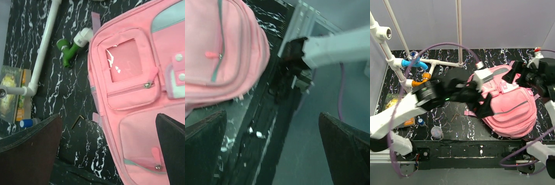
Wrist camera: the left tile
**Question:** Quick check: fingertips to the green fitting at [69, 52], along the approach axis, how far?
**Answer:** The green fitting at [69, 52] is 35.3 cm ahead.

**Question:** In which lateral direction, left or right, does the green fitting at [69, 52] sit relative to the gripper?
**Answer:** Left!

